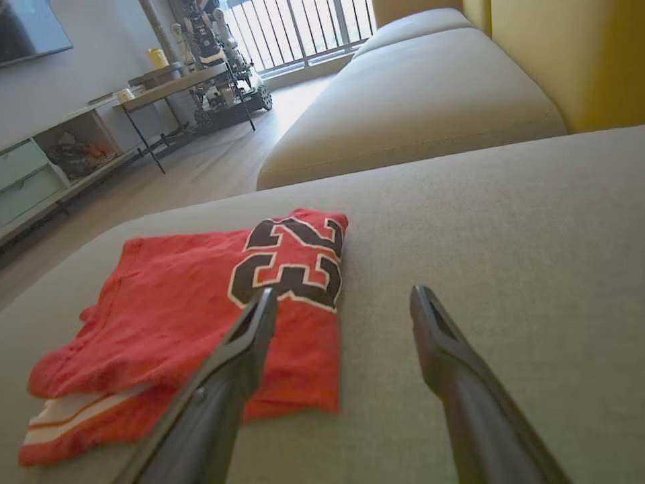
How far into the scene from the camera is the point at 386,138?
0.59 m

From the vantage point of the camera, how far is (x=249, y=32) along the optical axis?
3843mm

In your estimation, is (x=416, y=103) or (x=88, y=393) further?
(x=416, y=103)

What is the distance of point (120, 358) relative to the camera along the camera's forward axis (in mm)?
202

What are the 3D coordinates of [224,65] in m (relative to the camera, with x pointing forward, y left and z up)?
(2.591, 0.730, 1.309)

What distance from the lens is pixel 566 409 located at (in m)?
0.14

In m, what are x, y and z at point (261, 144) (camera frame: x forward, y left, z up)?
(2.192, 0.386, 0.617)

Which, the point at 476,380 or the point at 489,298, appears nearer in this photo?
the point at 476,380

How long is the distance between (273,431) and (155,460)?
0.14 m

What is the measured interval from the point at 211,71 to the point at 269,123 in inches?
20.81

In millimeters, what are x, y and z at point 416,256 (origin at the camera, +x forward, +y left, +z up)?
(242, -70, -11)

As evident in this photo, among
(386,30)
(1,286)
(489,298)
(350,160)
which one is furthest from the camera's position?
(386,30)

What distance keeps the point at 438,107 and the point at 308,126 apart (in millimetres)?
288

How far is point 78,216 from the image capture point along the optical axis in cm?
216.4

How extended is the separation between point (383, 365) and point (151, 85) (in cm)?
329.5

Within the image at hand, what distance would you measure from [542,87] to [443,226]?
0.60 metres

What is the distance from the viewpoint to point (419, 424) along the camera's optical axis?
152 millimetres

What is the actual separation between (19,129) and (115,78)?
956mm

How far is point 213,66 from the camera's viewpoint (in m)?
2.58

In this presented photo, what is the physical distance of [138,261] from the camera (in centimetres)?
30.3

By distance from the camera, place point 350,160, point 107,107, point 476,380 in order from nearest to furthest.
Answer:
point 476,380 → point 350,160 → point 107,107

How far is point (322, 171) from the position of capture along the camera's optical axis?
626 mm
